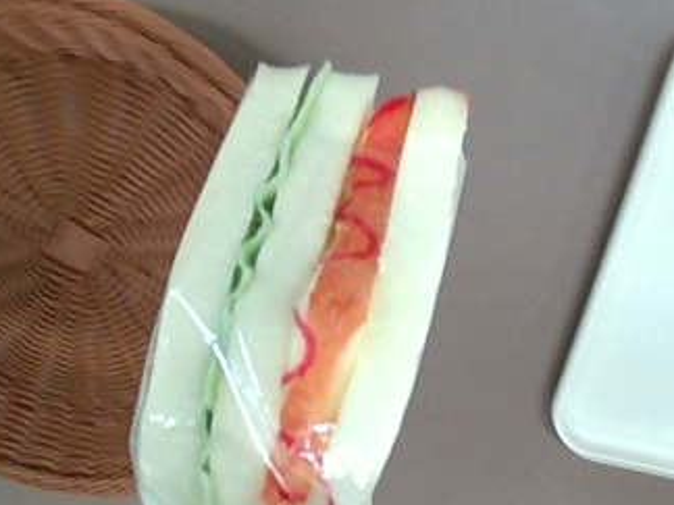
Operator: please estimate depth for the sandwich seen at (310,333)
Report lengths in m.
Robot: Roughly 0.137 m from the viewpoint.
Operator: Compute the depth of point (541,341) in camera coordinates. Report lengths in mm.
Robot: Approximately 485 mm.
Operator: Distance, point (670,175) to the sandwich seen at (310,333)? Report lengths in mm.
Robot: It's about 363 mm.
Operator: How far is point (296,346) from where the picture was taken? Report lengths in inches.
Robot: About 5.4 in.
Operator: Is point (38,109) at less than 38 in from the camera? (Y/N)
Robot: Y.
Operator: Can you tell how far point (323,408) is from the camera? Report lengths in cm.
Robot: Looks like 13.3 cm.
